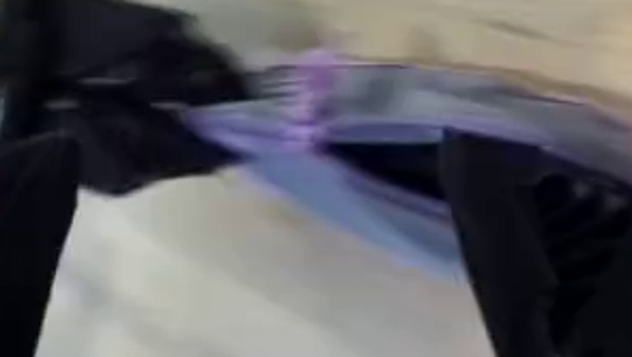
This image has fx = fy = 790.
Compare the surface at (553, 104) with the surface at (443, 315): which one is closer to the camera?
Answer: That would be the surface at (553, 104).
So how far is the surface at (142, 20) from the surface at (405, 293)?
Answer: Straight line: 19.1 cm.
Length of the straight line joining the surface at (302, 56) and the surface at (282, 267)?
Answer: Around 11.9 cm.
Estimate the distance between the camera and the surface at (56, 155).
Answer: Close to 17.0 cm.
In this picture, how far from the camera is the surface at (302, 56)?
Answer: Estimated at 42.6 cm.
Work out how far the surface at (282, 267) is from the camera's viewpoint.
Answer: It's about 45.0 cm away.
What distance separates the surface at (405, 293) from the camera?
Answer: Close to 41.4 cm.
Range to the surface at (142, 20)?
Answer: It's 33.8 cm away.
